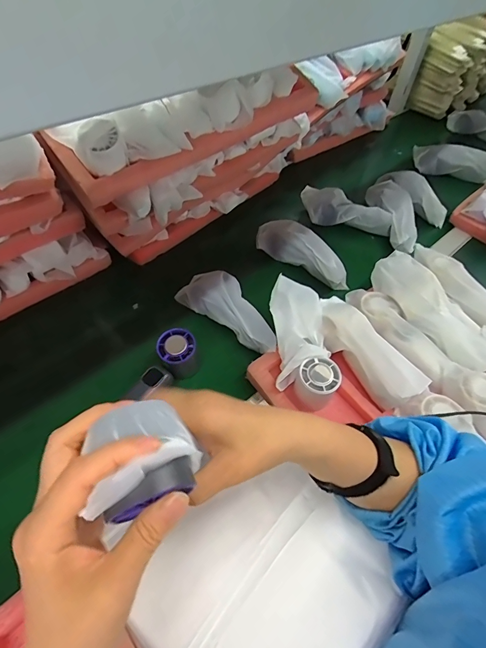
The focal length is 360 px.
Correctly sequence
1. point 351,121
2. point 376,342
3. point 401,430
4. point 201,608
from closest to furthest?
1. point 201,608
2. point 401,430
3. point 376,342
4. point 351,121

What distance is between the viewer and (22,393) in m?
0.667

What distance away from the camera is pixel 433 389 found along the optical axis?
1.624 ft

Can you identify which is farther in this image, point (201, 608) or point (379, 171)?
point (379, 171)

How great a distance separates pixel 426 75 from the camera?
3.495 feet

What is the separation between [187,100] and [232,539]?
566mm

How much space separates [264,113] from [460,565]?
63.0 centimetres

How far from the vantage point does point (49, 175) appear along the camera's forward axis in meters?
0.467

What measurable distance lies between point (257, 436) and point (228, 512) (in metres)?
0.156

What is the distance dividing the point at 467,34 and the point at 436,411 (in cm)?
127.2

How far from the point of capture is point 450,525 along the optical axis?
0.923 ft

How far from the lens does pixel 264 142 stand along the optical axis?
0.666 metres

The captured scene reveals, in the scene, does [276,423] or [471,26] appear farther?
[471,26]

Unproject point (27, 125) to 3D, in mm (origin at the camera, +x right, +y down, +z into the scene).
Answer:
(-509, -469, 863)

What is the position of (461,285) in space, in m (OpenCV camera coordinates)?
(0.343, -0.060, 0.572)

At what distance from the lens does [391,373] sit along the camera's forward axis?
46.1cm

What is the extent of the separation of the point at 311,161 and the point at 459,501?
89.7cm

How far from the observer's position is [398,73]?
108.3cm

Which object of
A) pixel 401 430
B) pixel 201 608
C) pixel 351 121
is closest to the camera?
pixel 201 608

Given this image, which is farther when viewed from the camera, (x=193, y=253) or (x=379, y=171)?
(x=379, y=171)

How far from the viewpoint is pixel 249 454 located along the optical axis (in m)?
0.267

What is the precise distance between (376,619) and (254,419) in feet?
0.753

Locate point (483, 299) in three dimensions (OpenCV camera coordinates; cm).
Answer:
(37.1, -3.9, 56.4)
